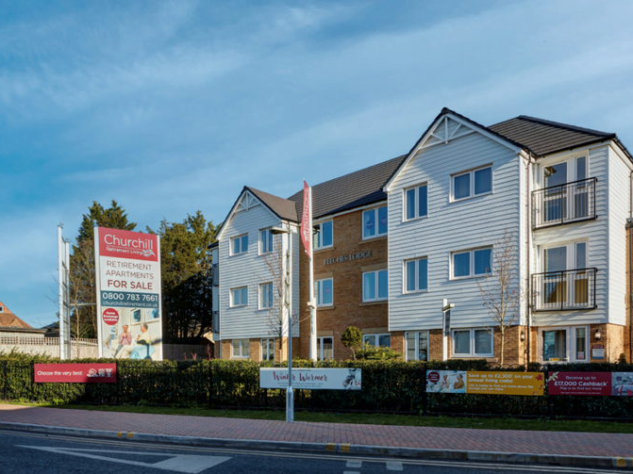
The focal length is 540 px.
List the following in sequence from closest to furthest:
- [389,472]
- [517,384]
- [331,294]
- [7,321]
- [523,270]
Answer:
[389,472], [517,384], [523,270], [331,294], [7,321]

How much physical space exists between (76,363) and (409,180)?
15.4 meters

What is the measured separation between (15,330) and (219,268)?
2641 cm

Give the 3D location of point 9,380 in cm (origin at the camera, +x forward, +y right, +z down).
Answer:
(2041, -1130, 529)

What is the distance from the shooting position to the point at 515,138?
23.1 metres

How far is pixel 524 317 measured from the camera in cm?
1999

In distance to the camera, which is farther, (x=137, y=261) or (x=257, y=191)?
(x=257, y=191)

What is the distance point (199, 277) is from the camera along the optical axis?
52.1 meters

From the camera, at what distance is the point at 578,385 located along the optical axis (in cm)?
1337

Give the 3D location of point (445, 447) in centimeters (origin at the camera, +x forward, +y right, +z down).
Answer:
(1019, 245, 399)

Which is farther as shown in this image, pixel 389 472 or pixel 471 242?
pixel 471 242

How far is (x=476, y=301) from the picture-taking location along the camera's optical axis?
2110cm

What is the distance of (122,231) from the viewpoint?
24.1 metres

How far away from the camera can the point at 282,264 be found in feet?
98.4

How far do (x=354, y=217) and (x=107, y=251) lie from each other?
12200 millimetres

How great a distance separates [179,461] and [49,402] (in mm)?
11946

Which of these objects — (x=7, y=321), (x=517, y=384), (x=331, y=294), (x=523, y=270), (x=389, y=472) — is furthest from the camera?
(x=7, y=321)

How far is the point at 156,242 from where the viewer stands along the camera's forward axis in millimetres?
24724

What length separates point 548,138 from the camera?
21634mm

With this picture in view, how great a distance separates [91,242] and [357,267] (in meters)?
36.0

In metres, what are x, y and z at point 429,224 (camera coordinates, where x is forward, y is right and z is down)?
(23.45, 4.94, -0.53)

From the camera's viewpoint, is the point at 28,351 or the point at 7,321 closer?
the point at 28,351

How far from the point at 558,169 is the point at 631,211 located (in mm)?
3262
